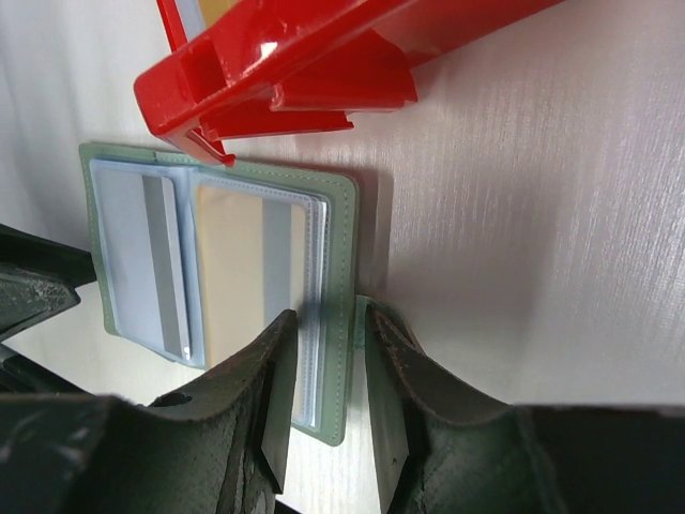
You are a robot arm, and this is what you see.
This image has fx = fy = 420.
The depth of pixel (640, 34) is 9.3 cm.
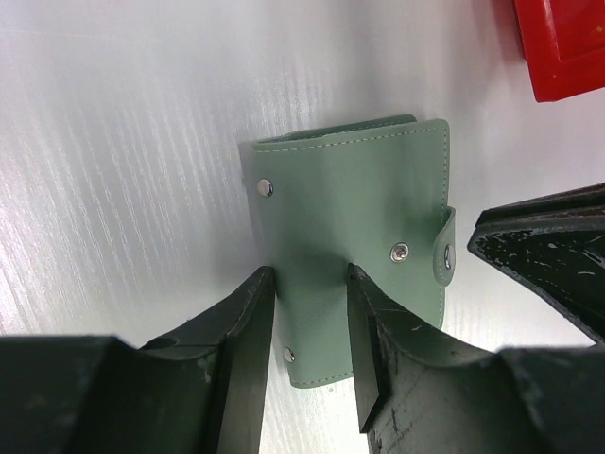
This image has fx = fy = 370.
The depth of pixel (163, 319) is 14.0 cm.
